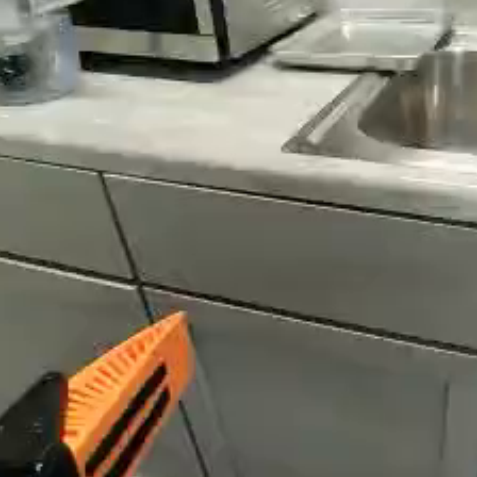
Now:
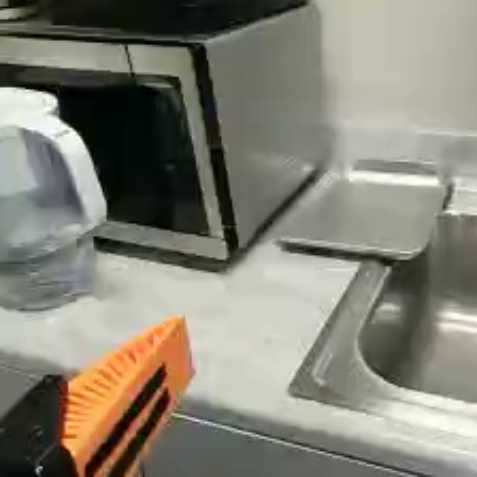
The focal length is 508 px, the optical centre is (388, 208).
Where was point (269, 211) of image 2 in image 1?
[263, 39]
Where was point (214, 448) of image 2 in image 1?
[205, 221]
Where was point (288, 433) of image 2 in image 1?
[282, 186]
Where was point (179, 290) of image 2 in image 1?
[168, 92]
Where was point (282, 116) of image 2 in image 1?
out of view
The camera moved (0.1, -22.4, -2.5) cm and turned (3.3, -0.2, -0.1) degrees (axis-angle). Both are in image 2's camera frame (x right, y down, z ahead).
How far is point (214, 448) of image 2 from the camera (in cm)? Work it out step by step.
Match in image 1: (205, 221)
Lens distortion: small
With the camera's turn undone = (205, 221) rotated by (-3.3, 0.2, 0.1) degrees = (206, 250)
Disparity in y = 250 − 448 = -198 px
Pixels from centre = 250 − 208 = 42 px
Depth = (focal length × move down − pixels from centre × move ahead) ÷ disparity = (508 × (-22.4) − 42 × (-2.5)) ÷ (-198) = (-11379.2 − (-105)) ÷ (-198) = -11274.2 ÷ (-198) = 56.9 cm
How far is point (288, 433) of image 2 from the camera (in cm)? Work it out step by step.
Match in image 1: (282, 186)
Lens distortion: small
With the camera's turn undone = (282, 186) rotated by (-3.3, 0.2, 0.1) degrees = (284, 215)
Disparity in y = 215 − 433 = -218 px
Pixels from centre = 215 − 208 = 7 px
Depth = (focal length × move down − pixels from centre × move ahead) ÷ disparity = (508 × (-22.4) − 7 × (-2.5)) ÷ (-218) = (-11379.2 − (-17.5)) ÷ (-218) = -11361.7 ÷ (-218) = 52.1 cm
